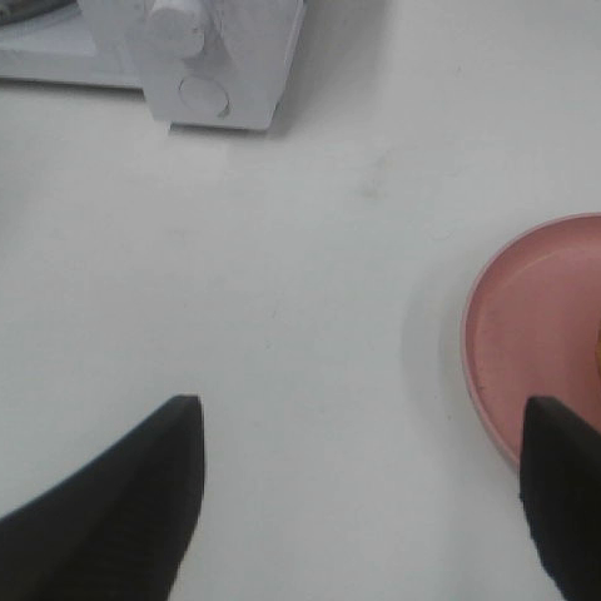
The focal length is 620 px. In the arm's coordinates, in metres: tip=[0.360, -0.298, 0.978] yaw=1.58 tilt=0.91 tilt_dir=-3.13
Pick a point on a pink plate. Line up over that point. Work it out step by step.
Pink plate: pixel (540, 312)
Where the gripper would land: (358, 573)
Error right in the image: about 0.117 m
Error up in the image: about 0.151 m
Image right, in the arm's axes = (cos(yaw), sin(yaw)) = (cos(1.58), sin(1.58)) = (-0.009, 1.000)
Image up, in the arm's axes = (-sin(yaw), cos(yaw)) = (-1.000, -0.009)
Move = error right * image right + error up * image up = 0.117 * (-0.009, 1.000) + 0.151 * (-1.000, -0.009) = (-0.152, 0.116) m
New position = tip + move = (0.360, -0.298) + (-0.152, 0.116) = (0.208, -0.182) m
Distance to move = sqrt((-0.152)^2 + 0.116^2) = 0.191 m
Lined up before moving (within 0.02 m)? 0.191 >= 0.02, so no
